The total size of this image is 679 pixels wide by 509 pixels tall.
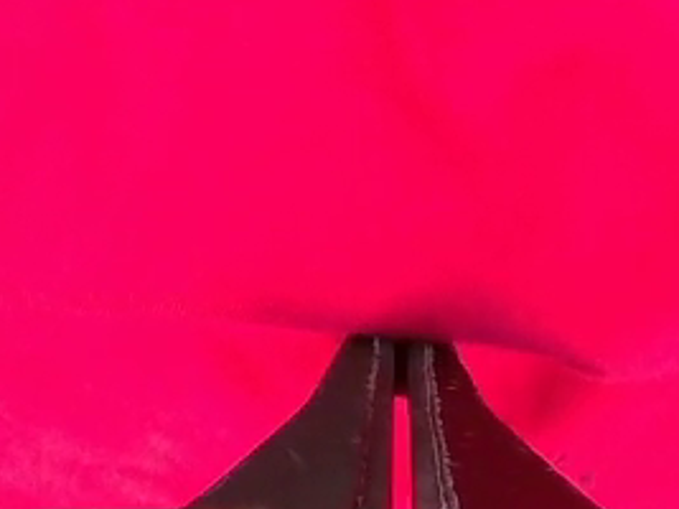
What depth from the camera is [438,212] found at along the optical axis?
15.2 cm

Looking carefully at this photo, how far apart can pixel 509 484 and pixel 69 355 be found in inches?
4.53

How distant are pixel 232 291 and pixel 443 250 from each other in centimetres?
3.5

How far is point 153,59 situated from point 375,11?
0.03m

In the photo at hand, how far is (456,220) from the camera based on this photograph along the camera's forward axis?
0.15 meters

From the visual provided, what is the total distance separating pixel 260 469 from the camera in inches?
3.58

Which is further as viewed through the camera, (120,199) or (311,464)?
(120,199)

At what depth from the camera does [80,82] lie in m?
0.15

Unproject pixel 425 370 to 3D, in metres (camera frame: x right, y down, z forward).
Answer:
(0.011, 0.014, 0.121)

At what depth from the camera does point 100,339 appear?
180mm

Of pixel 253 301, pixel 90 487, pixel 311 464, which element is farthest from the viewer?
pixel 90 487

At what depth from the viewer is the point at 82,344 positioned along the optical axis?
0.594ft

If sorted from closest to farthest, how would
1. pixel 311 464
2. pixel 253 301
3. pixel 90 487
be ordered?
pixel 311 464 → pixel 253 301 → pixel 90 487

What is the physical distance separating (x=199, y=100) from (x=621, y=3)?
0.06 meters

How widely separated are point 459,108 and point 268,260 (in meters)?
0.04

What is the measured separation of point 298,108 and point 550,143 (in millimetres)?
38

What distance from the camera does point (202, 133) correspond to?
0.503ft

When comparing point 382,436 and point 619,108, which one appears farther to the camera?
point 619,108

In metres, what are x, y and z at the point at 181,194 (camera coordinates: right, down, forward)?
(-0.024, -0.009, 0.157)

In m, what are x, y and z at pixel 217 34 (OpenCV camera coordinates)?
(-0.018, -0.032, 0.148)

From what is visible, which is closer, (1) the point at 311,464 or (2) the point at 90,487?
(1) the point at 311,464

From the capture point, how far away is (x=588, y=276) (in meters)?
0.16

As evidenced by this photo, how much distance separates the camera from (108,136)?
15.5 centimetres
